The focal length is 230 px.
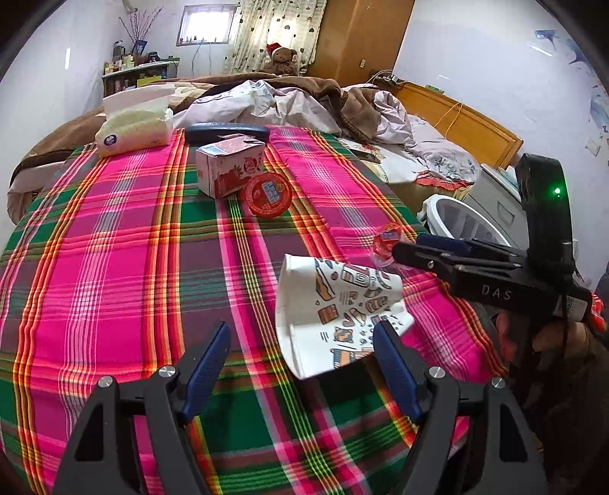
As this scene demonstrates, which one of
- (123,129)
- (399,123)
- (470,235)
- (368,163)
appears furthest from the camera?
(399,123)

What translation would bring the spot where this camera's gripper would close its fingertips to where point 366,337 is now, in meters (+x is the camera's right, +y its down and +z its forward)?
(0.041, 0.011, 0.005)

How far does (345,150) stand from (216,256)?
0.358 meters

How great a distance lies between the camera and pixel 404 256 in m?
0.174

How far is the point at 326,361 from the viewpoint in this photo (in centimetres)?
11.8

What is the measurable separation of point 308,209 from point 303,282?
12.9 centimetres

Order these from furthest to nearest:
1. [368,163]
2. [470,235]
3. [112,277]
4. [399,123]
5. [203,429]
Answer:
[399,123]
[368,163]
[470,235]
[112,277]
[203,429]

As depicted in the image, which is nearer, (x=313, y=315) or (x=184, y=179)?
(x=313, y=315)

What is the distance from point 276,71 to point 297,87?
1.718m

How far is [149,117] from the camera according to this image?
0.857ft

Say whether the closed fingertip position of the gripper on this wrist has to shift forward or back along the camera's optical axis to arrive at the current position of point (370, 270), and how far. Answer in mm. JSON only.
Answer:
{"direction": "forward", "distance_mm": 19}

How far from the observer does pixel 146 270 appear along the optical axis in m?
0.155

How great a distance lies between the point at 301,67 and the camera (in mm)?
1877

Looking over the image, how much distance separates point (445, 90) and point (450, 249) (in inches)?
69.06

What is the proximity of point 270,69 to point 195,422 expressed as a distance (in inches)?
107.17

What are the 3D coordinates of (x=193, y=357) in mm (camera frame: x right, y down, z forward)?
(-43, 37, 80)

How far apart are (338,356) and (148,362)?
0.115 meters

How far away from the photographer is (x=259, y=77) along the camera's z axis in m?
1.109

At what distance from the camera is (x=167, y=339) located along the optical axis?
4.98 inches

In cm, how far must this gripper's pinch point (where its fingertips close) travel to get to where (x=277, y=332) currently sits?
2.1

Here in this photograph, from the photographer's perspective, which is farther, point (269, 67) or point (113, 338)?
point (269, 67)

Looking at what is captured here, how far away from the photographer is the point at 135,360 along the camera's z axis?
10.9cm

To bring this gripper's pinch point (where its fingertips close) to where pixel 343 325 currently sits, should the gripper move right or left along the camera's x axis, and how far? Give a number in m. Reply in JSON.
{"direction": "right", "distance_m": 0.028}

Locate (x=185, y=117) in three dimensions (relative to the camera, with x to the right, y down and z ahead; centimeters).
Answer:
(-27.6, -34.8, 43.3)

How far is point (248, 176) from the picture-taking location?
0.247 m

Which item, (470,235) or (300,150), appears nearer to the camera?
(300,150)

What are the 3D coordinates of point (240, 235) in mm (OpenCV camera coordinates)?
(-54, -24, 203)
